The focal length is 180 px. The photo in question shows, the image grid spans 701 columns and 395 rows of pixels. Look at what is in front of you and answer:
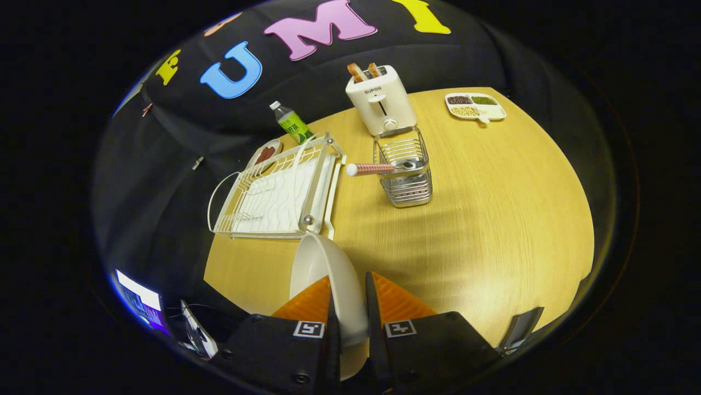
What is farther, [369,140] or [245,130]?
[245,130]

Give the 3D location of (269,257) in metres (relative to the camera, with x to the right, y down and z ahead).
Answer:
(-0.198, 0.137, 0.364)

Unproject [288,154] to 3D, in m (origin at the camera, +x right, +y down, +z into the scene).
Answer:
(-0.176, -0.152, 0.434)

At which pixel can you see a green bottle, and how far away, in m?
(292,122), 0.433 m

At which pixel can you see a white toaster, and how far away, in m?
(380,101), 0.304 m

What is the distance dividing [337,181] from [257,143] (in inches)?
28.44

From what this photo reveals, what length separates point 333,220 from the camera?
1.107ft

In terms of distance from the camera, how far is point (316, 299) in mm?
99

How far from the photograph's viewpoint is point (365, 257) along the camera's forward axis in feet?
0.886

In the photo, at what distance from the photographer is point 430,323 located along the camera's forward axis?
61mm

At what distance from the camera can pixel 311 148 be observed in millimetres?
515

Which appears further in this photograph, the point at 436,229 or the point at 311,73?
the point at 311,73

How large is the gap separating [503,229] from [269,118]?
926 mm

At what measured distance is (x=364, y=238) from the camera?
0.949ft

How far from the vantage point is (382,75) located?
282 mm

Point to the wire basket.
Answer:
(406, 174)

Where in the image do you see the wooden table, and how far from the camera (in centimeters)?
(493, 219), 20.7 centimeters

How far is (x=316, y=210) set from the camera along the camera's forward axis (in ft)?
1.087

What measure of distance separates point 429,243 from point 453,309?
0.118 m

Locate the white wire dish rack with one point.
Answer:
(279, 192)

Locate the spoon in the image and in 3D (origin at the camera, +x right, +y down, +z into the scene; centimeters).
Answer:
[378, 168], at (2.6, -4.8, 20.0)

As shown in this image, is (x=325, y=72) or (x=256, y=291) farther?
(x=325, y=72)

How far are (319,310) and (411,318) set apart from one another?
0.052m
